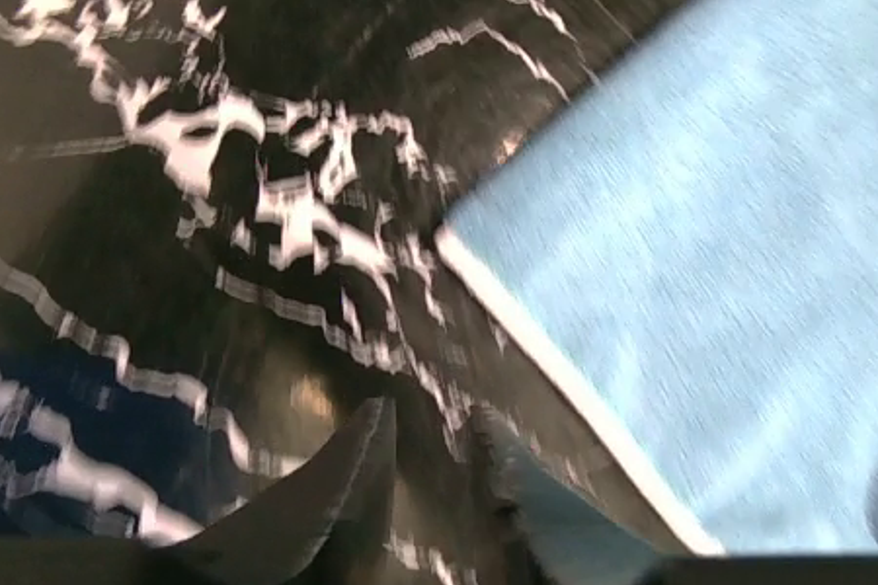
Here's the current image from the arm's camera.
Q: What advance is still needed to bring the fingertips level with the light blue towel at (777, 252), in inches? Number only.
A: 2.9
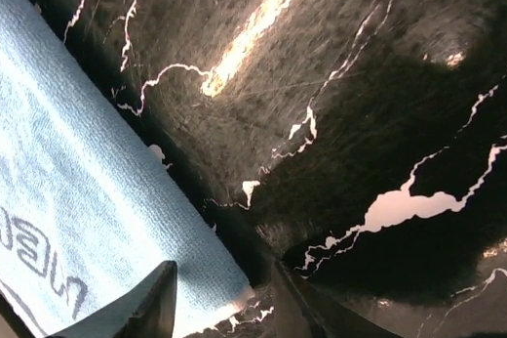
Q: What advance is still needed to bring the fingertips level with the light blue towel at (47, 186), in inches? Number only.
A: 2.5
